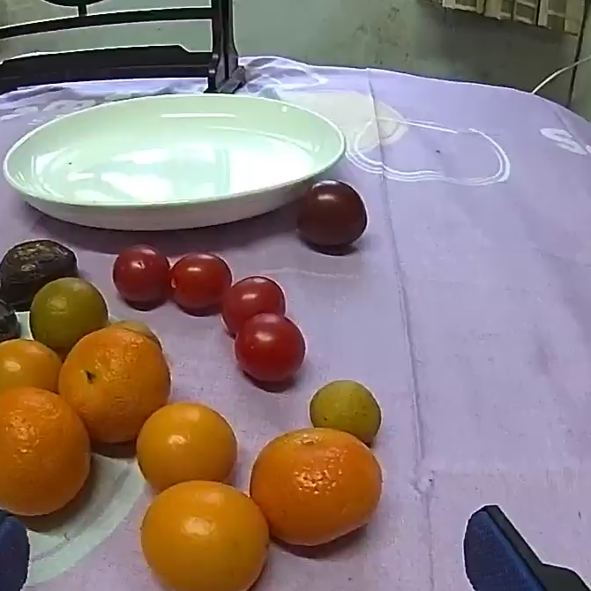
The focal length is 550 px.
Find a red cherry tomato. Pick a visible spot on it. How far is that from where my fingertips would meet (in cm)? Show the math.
Where the fingertips would meet: pixel (253, 509), depth ~ 12.9 cm
Red cherry tomato: pixel (268, 342), depth ~ 22.6 cm
Forward = object depth - fingertip depth = 22.6 - 12.9 = 9.7 cm
Right of the fingertips ~ 0.7 cm
Down from the fingertips ~ -4.4 cm
Total distance = sqrt(forward**2 + right**2 + down**2) = sqrt(9.7**2 + 0.7**2 + (-4.4)**2) = 10.7 cm
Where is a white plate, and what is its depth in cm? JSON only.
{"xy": [160, 159], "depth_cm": 41.6}
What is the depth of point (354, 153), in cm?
42.7
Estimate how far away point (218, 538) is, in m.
0.149
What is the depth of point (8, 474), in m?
0.165
